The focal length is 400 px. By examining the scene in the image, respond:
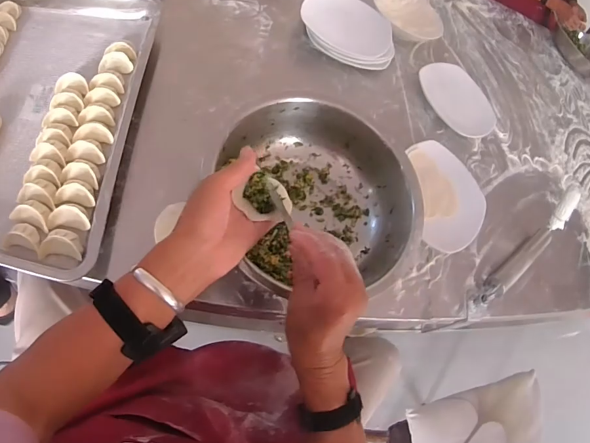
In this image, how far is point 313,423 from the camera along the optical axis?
35.2 centimetres

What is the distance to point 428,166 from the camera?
64.9cm

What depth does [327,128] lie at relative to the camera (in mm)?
571

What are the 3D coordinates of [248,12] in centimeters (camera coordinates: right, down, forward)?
(-8.0, -40.0, 70.0)

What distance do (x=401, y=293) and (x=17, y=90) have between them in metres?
0.648

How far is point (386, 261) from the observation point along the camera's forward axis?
0.501 meters

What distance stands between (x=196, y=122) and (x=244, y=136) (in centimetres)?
9.1

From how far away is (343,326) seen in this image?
34.8 cm

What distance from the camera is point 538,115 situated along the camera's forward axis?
92.3 centimetres

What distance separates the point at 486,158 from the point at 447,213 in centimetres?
20.4

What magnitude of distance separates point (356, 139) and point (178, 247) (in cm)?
35.0

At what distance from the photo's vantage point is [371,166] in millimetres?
578

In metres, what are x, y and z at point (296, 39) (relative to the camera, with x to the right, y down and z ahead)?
(0.013, -0.339, 0.706)

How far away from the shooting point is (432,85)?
76.1 centimetres

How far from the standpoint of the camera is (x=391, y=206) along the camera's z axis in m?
0.560

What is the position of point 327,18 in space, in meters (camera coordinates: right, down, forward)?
(0.074, -0.374, 0.690)
